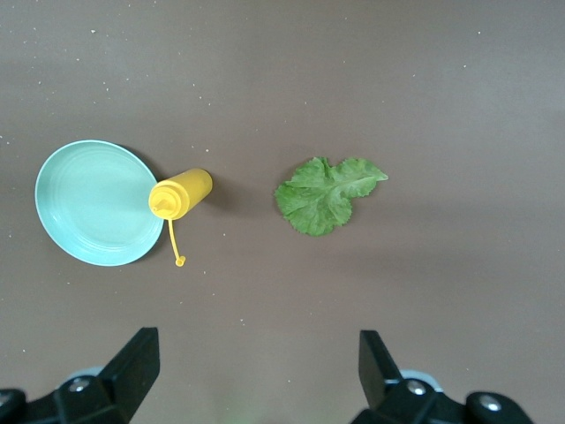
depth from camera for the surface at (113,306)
Roughly 59.2 cm.
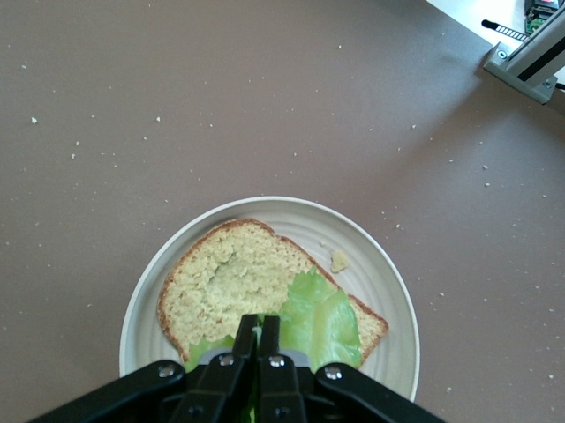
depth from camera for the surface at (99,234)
Roughly 25.0 cm.
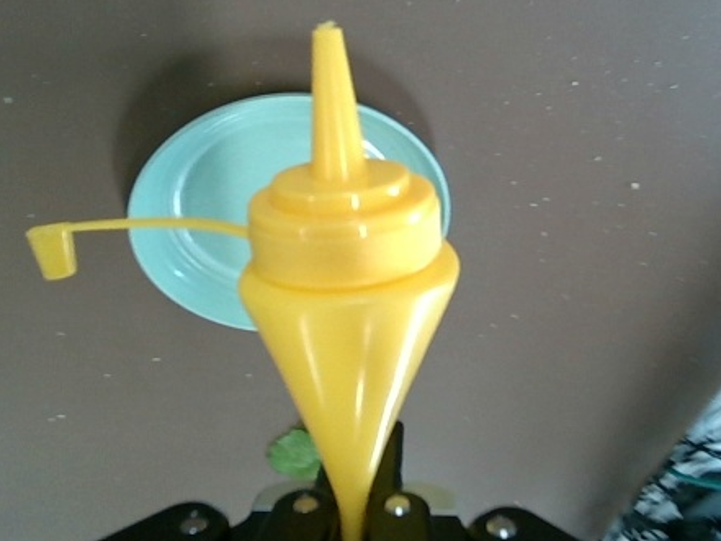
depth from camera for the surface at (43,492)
Roughly 64.0 cm.
